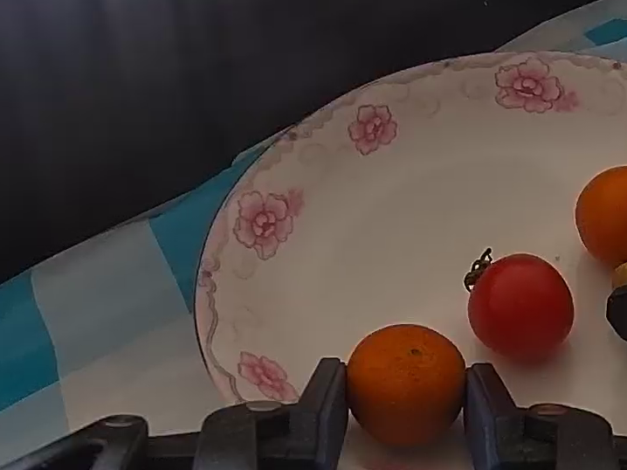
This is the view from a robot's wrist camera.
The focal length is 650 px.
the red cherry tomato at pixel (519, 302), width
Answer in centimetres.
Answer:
2.9 centimetres
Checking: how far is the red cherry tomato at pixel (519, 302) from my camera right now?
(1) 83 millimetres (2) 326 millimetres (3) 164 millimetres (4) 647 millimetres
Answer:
3
